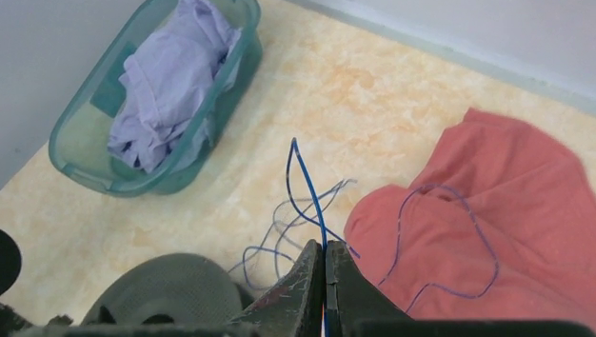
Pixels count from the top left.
Query: What's the depth to the spot at pixel (119, 54) in mm? Roughly is fine.
Result: 723 millimeters.
Query: The spot at pixel (252, 88) is how far from the camera in mm? Roughly is fine.
Result: 683 millimeters.
Query: I'd like the distance from the camera to the spot at pixel (281, 188). (in mm) Roughly is fine.
Result: 573 millimeters.
Query: Which would the camera see as farther away: the spot at pixel (93, 319) or the spot at pixel (303, 275)?
Result: The spot at pixel (93, 319).
Query: Which is the closer of the two, the spot at pixel (338, 48) or the spot at pixel (564, 239)?
Result: The spot at pixel (564, 239).
